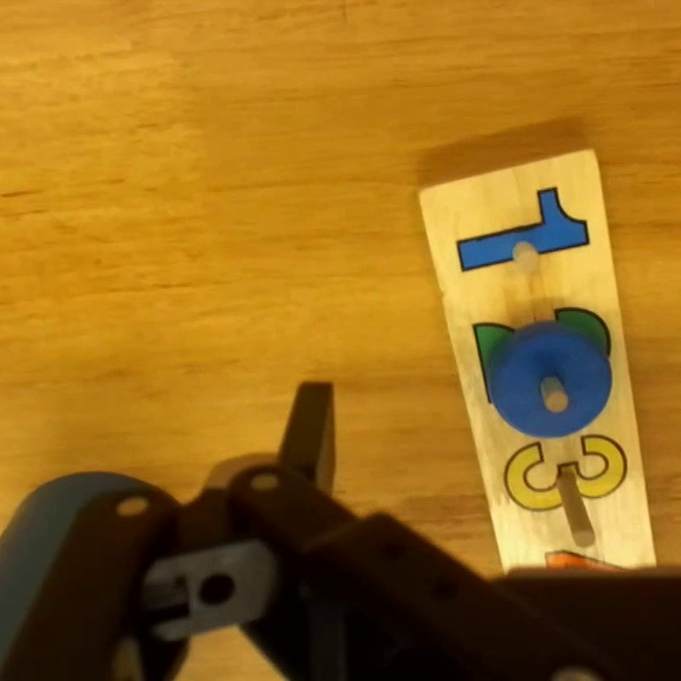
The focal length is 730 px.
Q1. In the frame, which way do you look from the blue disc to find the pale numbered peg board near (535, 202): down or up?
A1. up

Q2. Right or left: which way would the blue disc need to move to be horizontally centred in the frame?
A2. left

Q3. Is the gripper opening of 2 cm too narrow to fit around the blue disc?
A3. yes

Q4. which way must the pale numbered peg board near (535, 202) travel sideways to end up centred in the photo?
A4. left

